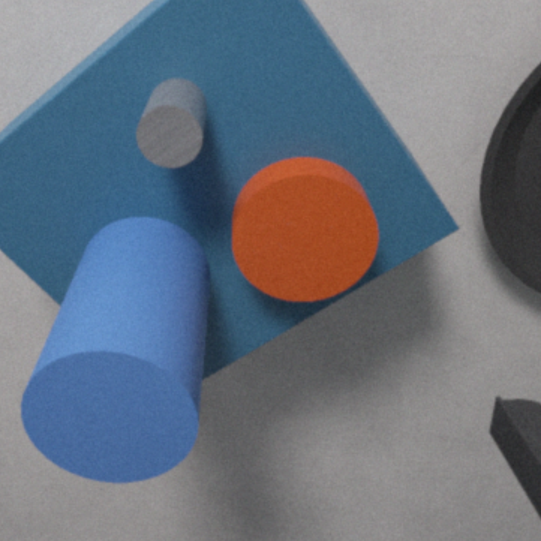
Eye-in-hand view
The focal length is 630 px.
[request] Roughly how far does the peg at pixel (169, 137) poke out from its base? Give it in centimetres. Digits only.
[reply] 2.7
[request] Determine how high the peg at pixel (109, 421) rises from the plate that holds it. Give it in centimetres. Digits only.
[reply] 7.0
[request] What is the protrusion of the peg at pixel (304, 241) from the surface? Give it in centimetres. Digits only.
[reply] 1.4
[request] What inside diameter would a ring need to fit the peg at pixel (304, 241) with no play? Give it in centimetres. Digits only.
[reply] 4.6
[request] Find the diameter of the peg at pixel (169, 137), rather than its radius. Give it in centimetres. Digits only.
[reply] 1.8
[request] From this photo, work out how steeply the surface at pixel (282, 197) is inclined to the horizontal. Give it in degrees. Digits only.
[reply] 0
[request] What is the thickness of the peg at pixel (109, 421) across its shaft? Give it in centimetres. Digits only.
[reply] 4.6
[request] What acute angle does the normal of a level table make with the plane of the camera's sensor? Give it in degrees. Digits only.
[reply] 57
